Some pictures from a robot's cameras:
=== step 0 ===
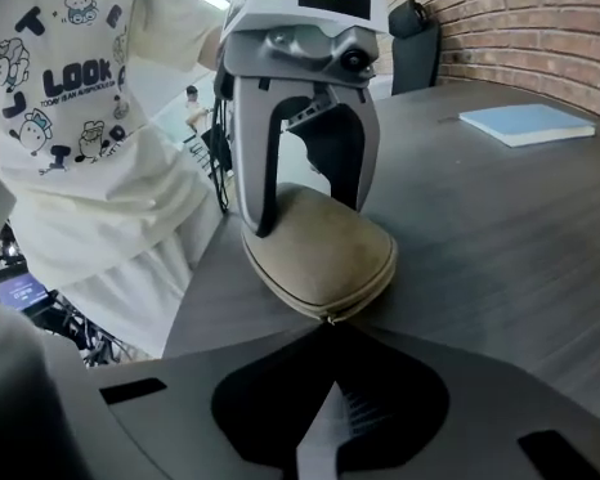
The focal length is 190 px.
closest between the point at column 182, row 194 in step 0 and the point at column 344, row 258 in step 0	point at column 344, row 258 in step 0
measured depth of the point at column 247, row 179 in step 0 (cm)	11.0
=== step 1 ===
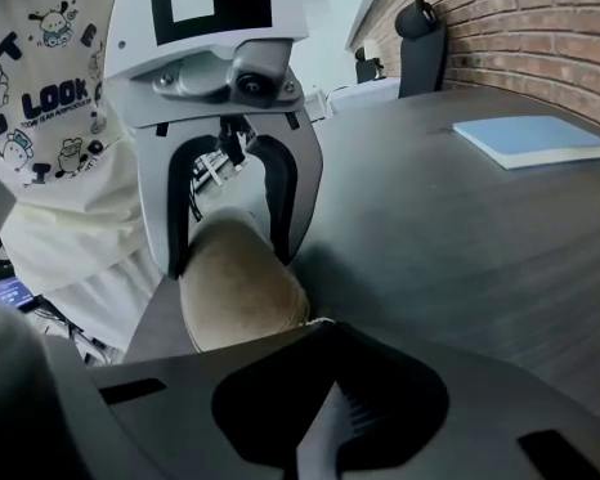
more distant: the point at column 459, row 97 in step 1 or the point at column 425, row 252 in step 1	point at column 459, row 97 in step 1
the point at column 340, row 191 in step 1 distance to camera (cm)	23.3
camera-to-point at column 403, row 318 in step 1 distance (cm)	10.4
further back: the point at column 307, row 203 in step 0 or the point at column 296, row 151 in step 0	point at column 296, row 151 in step 0
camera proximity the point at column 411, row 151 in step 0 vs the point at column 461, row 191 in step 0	point at column 461, row 191 in step 0
